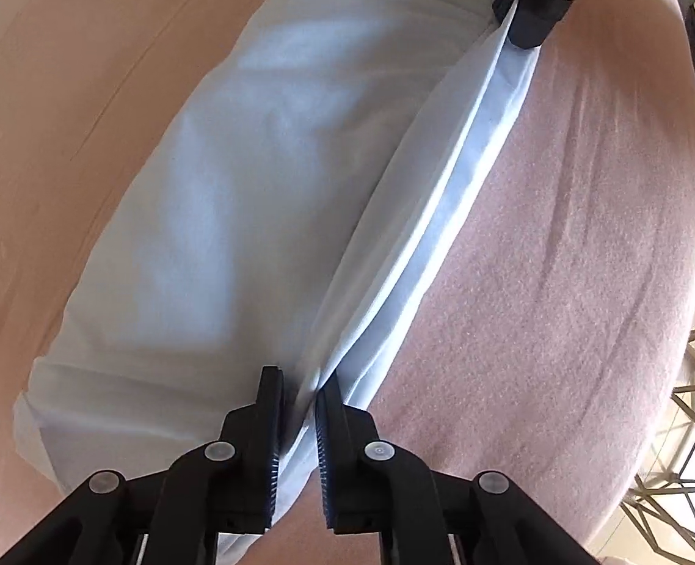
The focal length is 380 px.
depth reading for the spot at pixel (552, 460) (millimetres) = 130
camera-nearest of the spot at pixel (5, 176) and the spot at pixel (513, 396) = spot at pixel (513, 396)
range the spot at pixel (57, 315) to the spot at pixel (552, 460) (millimetres) = 257
sensor-to-spot at pixel (200, 556) distance (millimetres) = 47
depth at the spot at pixel (520, 456) (millimetres) = 131
the spot at pixel (57, 315) depth value (millimetres) = 163
sensor-to-spot at pixel (141, 330) distance (millimetres) = 156
